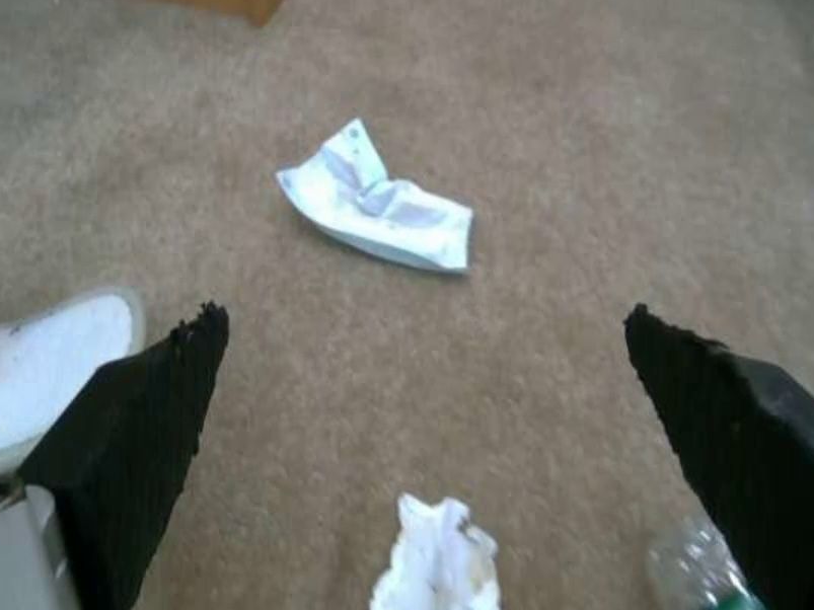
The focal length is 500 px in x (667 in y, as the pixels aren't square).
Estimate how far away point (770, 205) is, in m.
0.458
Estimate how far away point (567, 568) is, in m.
0.289
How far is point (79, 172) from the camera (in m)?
0.427
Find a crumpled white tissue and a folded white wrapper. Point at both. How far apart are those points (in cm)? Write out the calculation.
Crumpled white tissue: pixel (440, 581), depth ≈ 27.3 cm
Folded white wrapper: pixel (379, 200), depth ≈ 38.9 cm
Gap across the image ≈ 18.4 cm
Depth gap = 38.9 - 27.3 = 11.6 cm
Total distance = sqrt(gap across the image^2 + depth gap^2) = sqrt(18.4^2 + 11.6^2) = 21.8 cm
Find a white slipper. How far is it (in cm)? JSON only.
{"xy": [14, 376], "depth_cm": 28.4}
